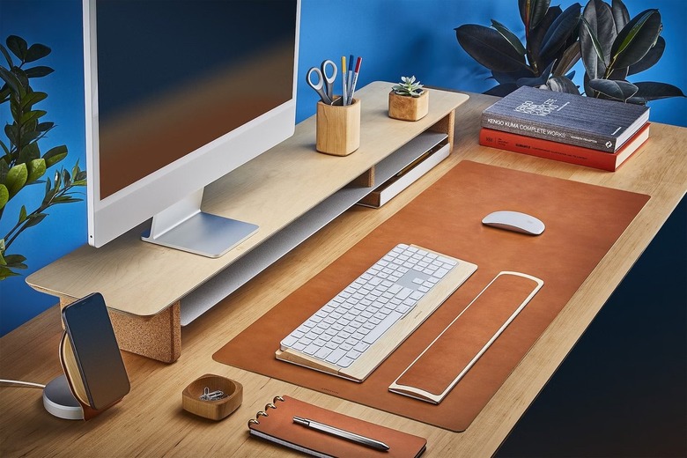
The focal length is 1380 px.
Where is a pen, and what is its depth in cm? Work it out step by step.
Location: (341, 433)
Edges: (293, 418), (388, 448)
Size in the image = sqrt((388 - 293)**2 + (448 - 418)**2) = 100 px
Actual size ~ 13.3 cm
Distance = focal length * actual size / size in the image = 1380 * 13.3 / 100 = 183.5 cm
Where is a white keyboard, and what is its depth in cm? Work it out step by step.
Location: (375, 313)
Edges: (298, 364), (454, 258)
Size in the image = sqrt((454 - 298)**2 + (364 - 258)**2) = 189 px
Actual size ~ 28.9 cm
Distance = focal length * actual size / size in the image = 1380 * 28.9 / 189 = 211.0 cm
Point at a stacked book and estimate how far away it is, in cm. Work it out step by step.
Location: (565, 127)
Edges: (483, 120), (648, 134)
Size in the image = sqrt((648 - 483)**2 + (134 - 120)**2) = 166 px
Actual size ~ 34.0 cm
Distance = focal length * actual size / size in the image = 1380 * 34.0 / 166 = 282.7 cm
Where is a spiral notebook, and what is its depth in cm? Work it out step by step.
Location: (326, 442)
Edges: (248, 421), (424, 449)
Size in the image = sqrt((424 - 248)**2 + (449 - 421)**2) = 178 px
Actual size ~ 23.8 cm
Distance = focal length * actual size / size in the image = 1380 * 23.8 / 178 = 184.5 cm
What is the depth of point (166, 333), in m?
1.989
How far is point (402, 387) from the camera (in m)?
1.941
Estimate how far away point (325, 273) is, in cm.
226.1
